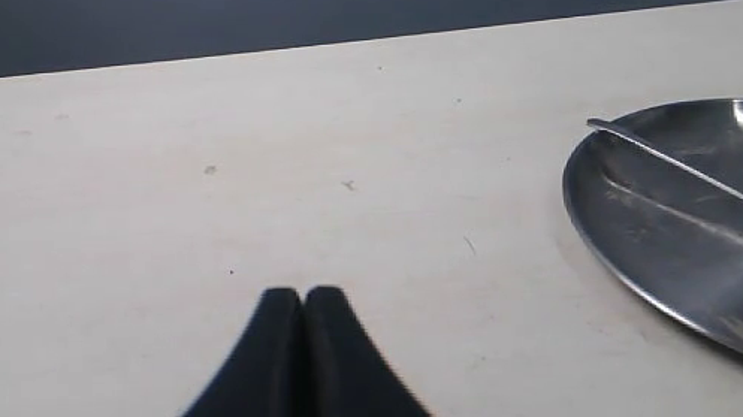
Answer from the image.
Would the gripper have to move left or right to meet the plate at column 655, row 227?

right

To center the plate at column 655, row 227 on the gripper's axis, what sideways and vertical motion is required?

205 mm to the right; 119 mm down

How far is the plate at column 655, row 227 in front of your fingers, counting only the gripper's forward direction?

279 mm

